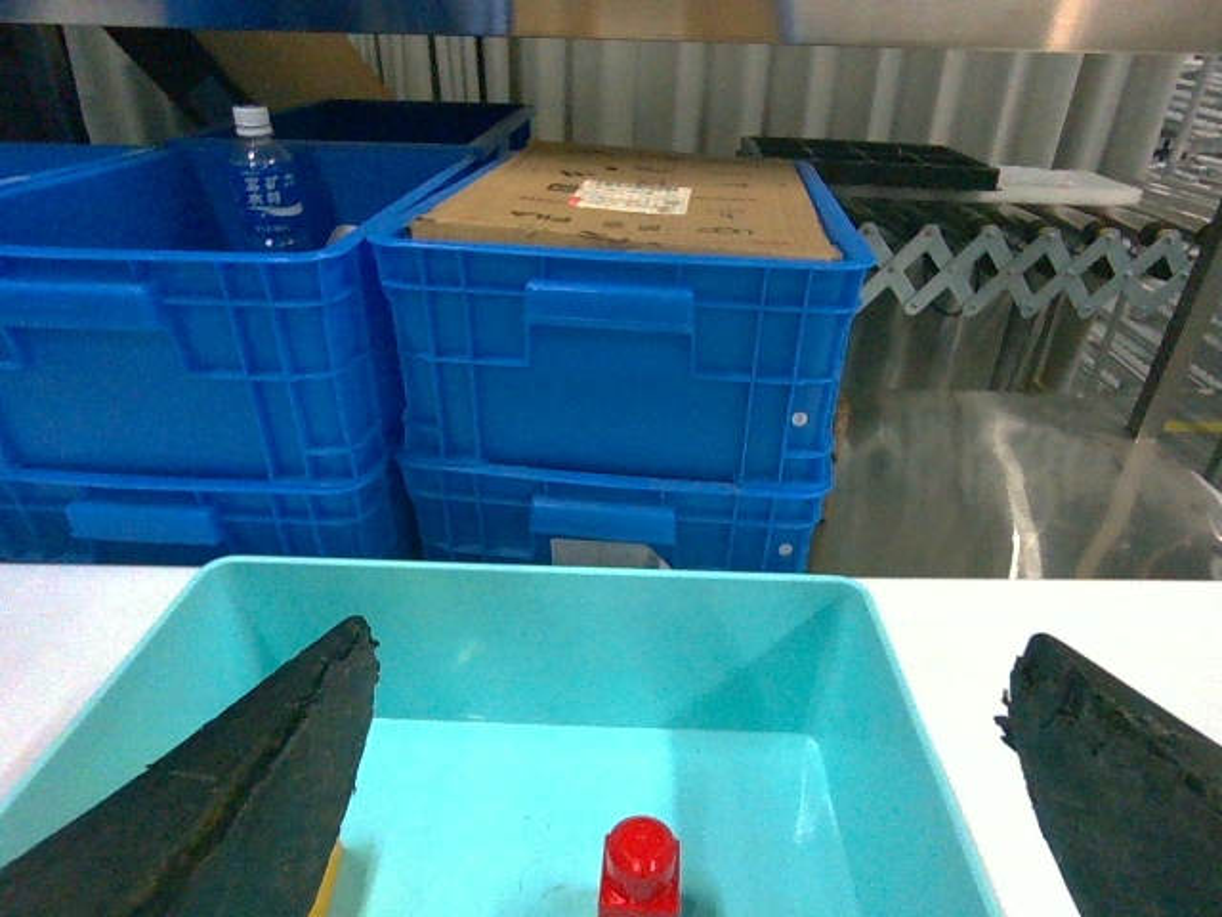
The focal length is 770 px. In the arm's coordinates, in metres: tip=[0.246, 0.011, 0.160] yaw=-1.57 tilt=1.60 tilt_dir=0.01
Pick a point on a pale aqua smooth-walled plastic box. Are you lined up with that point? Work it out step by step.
Pale aqua smooth-walled plastic box: at (575, 633)
Spot straight below the gripper: below the picture
Offset right in the picture ≈ -0.036 m
Offset up in the picture ≈ 0.216 m
Picture right, in the arm's axes = (cos(yaw), sin(yaw)) = (cos(-1.57), sin(-1.57)) = (0.001, -1.000)
Picture up, in the arm's axes = (-sin(yaw), cos(yaw)) = (1.000, 0.001)
Move = offset right * picture right + offset up * picture up = -0.036 * (0.001, -1.000) + 0.216 * (1.000, 0.001) = (0.216, 0.036) m
New position = tip + move = (0.246, 0.011) + (0.216, 0.036) = (0.462, 0.047) m
Distance to move = sqrt(0.216^2 + 0.036^2) = 0.219 m
Lined up (within 0.02 m)? 0.219 >= 0.02, so no
